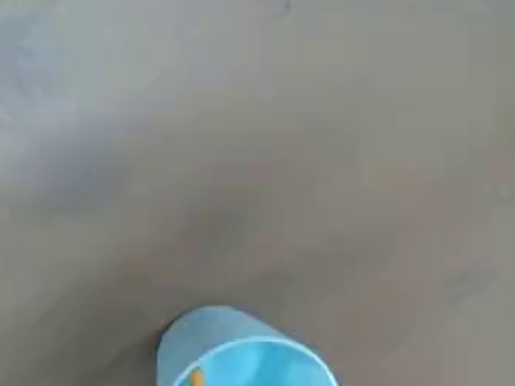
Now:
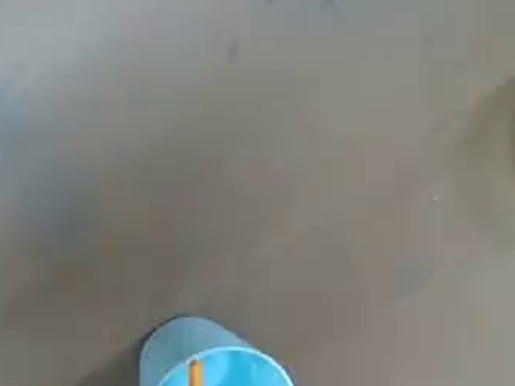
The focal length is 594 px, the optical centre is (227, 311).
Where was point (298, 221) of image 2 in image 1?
[349, 207]
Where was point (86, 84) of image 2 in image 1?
[124, 32]
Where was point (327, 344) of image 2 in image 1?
[373, 350]
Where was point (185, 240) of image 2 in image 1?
[222, 217]
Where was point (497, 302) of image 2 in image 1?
out of view
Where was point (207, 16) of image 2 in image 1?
out of view
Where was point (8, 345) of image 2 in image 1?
[16, 320]
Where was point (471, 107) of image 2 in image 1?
out of view
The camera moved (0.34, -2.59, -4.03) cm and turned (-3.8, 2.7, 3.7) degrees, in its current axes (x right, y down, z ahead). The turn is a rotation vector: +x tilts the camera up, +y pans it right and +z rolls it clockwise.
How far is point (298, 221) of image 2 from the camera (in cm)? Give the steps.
In image 1: (349, 207)
Lens distortion: small
With the camera's turn undone = (349, 207) rotated by (3.8, -2.7, -3.7) degrees = (313, 160)
Shift in y = 160 - 221 = -61 px
Pixels from centre = 160 - 311 = -151 px
Depth = (focal length · move down - pixels from centre · move ahead) / shift = (594 · (-2.59) - (-151) · (-4.03)) / (-61) = (-1538.46 - 608.53) / (-61) = -2146.99 / (-61) = 35.2 cm
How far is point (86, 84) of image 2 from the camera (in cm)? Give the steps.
In image 1: (124, 32)
Lens distortion: small
With the camera's turn undone = (124, 32) rotated by (3.8, -2.7, -3.7) degrees = (71, -12)
Shift in y = -12 - 84 = -96 px
Pixels from centre = -12 - 311 = -323 px
Depth = (focal length · move down - pixels from centre · move ahead) / shift = (594 · (-2.59) - (-323) · (-4.03)) / (-96) = (-1538.46 - 1301.69) / (-96) = -2840.15 / (-96) = 29.6 cm
